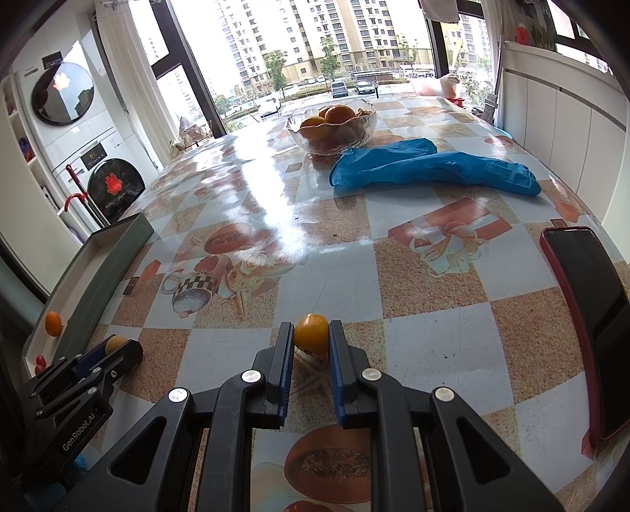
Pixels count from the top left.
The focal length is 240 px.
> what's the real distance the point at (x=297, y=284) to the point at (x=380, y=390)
approx. 10.4 centimetres
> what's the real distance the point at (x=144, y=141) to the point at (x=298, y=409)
approx. 221.0 centimetres
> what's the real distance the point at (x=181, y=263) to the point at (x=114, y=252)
approx. 11.8 centimetres
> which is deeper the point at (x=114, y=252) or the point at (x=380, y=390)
the point at (x=114, y=252)
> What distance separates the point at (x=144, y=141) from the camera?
approx. 145.0 centimetres
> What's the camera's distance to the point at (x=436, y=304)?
approx. 12.4 centimetres
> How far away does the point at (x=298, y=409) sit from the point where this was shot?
approx. 10.8 centimetres
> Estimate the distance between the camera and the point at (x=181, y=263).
approx. 22.1 centimetres
